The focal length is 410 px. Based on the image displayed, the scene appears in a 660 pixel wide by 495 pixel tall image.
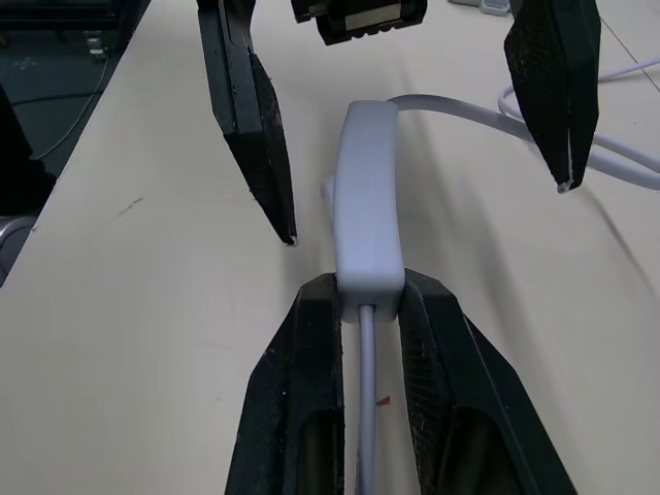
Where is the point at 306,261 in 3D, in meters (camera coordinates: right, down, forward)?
(-0.008, 0.007, 0.191)

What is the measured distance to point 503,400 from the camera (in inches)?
2.41

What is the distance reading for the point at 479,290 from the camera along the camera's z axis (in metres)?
0.191

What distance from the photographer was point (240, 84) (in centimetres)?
9.8

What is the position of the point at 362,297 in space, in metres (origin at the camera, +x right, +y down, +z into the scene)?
(0.008, 0.011, 0.088)

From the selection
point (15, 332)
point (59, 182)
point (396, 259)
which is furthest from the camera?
point (59, 182)

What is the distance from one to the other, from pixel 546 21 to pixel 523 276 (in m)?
0.129

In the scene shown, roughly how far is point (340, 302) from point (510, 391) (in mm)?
39

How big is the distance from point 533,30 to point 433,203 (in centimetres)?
12.1

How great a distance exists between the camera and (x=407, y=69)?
295 millimetres

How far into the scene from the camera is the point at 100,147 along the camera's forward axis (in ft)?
0.742

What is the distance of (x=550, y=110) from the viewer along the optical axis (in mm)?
105

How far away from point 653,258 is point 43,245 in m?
0.309

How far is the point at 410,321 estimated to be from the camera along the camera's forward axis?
0.081 metres

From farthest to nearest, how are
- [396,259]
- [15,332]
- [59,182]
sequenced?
[59,182], [15,332], [396,259]

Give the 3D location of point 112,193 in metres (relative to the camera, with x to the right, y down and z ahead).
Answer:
(-0.109, -0.028, 0.208)

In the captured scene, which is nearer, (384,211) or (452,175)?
(384,211)

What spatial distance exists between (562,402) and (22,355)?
0.215 m

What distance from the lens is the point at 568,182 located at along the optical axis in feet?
0.335

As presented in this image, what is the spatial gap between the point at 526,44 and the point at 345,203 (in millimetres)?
68

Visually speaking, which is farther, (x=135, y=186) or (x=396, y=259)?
(x=135, y=186)

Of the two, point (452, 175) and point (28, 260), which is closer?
point (28, 260)

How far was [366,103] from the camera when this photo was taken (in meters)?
0.122
